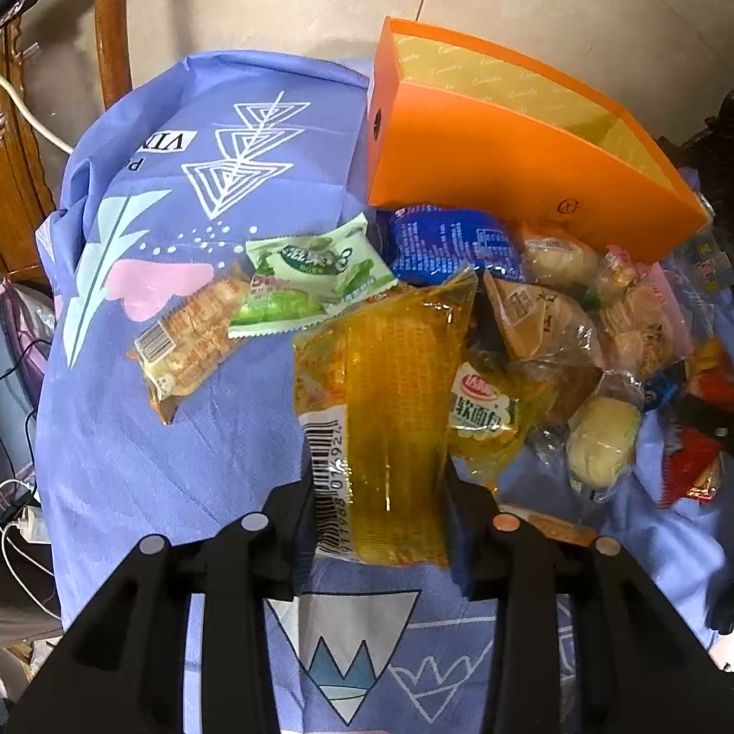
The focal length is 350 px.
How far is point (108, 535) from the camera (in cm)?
14.5
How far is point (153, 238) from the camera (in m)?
0.211
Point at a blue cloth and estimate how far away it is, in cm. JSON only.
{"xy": [231, 149], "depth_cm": 25.4}
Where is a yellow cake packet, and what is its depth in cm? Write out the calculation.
Pixel: (372, 373)
Edges: (294, 401), (447, 418)
Span in pixels = sqrt((447 - 294)^2 + (418 - 401)^2) = 154 px
Actual span: about 4.9 cm
Distance = focal length * actual span / span in pixels = 350 * 4.9 / 154 = 11.1 cm
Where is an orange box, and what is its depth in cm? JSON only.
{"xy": [473, 123], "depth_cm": 16.9}
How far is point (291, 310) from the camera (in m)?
0.169
